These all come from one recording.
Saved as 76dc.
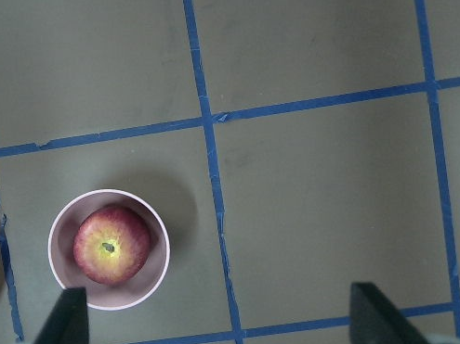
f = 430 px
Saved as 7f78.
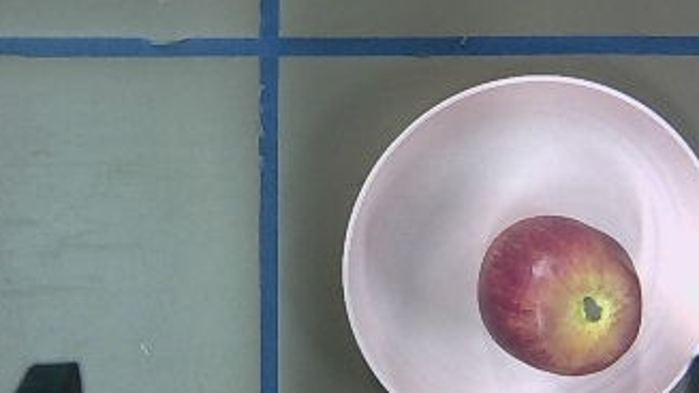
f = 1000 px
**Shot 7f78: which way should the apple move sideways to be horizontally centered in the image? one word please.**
left

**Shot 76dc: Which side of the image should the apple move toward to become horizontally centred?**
right

